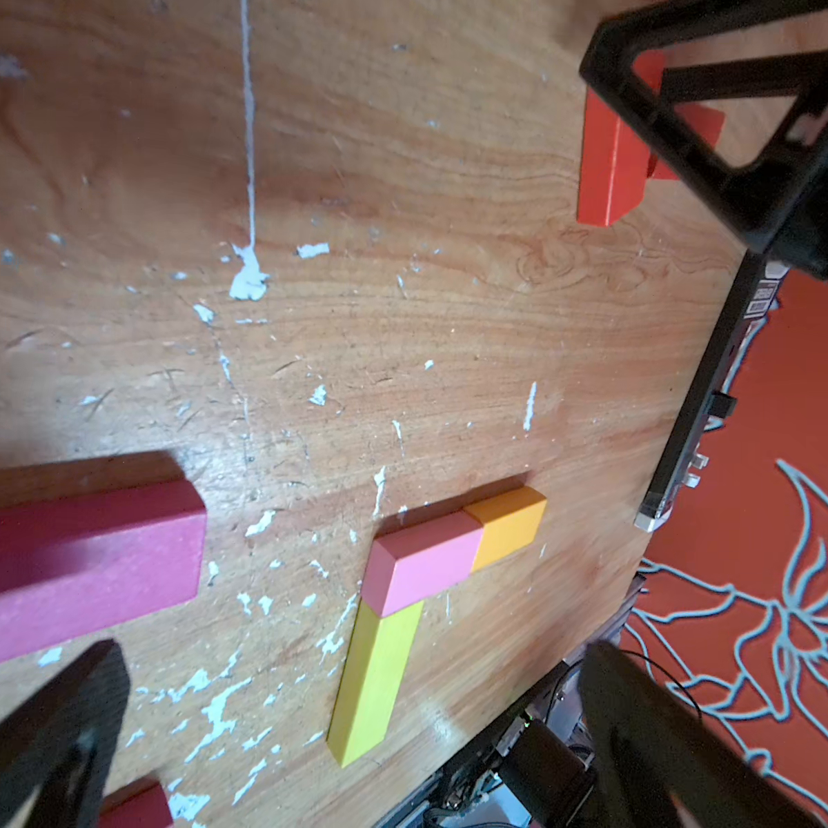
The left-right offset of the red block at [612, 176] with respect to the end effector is one hundred three millimetres to the right.
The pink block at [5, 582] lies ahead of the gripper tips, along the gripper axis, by seven millimetres.
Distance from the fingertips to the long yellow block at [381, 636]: one hundred twenty millimetres.
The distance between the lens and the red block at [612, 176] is one hundred eighty-three millimetres.
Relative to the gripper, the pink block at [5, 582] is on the left.
